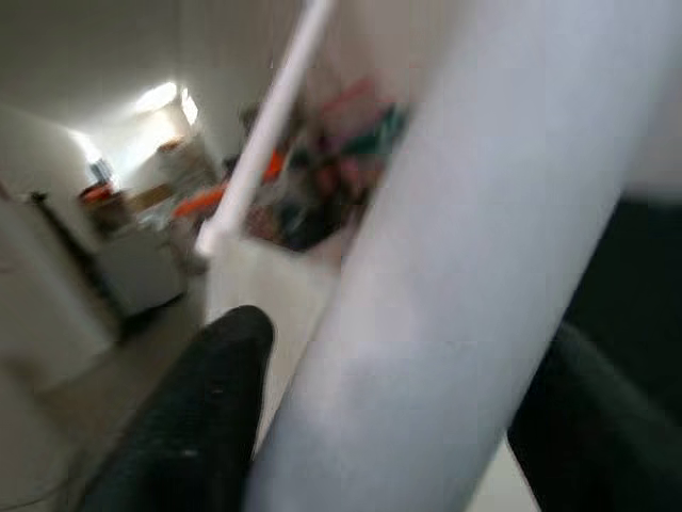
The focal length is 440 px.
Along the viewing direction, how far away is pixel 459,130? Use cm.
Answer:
6.8 cm
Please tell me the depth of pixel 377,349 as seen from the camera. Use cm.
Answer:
6.7 cm
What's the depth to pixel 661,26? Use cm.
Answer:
6.4 cm
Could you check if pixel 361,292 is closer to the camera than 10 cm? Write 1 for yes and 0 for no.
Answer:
1
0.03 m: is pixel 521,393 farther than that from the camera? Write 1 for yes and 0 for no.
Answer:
1
